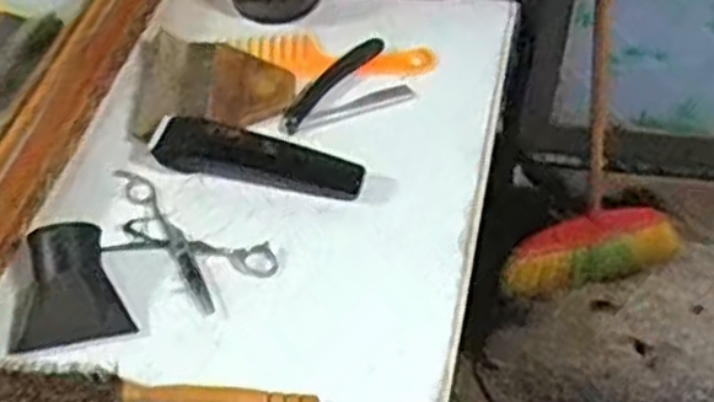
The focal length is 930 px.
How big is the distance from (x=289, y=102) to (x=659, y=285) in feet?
3.17

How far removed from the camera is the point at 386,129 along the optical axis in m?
0.78

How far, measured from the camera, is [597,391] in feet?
4.91

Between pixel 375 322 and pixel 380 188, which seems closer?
pixel 375 322

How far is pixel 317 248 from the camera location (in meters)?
0.70

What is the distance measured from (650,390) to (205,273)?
1.02 m

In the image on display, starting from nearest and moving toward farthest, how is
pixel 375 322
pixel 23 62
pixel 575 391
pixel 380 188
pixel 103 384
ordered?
pixel 103 384, pixel 375 322, pixel 380 188, pixel 23 62, pixel 575 391

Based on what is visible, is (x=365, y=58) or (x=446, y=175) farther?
(x=365, y=58)

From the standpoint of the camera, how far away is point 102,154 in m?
0.77

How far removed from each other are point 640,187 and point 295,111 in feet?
3.58

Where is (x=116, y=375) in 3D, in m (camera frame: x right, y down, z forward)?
(-0.158, 0.115, 0.606)

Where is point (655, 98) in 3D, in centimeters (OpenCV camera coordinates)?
(53.0, -18.1, 165.0)

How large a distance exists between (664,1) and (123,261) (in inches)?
44.53

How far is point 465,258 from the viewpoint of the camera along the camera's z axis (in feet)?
2.28

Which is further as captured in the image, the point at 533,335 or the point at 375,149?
the point at 533,335

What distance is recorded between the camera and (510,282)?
154.0 centimetres

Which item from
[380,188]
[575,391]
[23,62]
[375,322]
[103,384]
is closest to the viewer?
[103,384]

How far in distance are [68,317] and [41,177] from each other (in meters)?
0.13

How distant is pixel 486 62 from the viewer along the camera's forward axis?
0.84 metres

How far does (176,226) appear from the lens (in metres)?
0.72

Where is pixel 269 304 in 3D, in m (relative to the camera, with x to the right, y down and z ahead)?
(-0.063, 0.075, 0.672)

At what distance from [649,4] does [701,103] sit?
0.737 feet

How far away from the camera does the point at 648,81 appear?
1627 millimetres
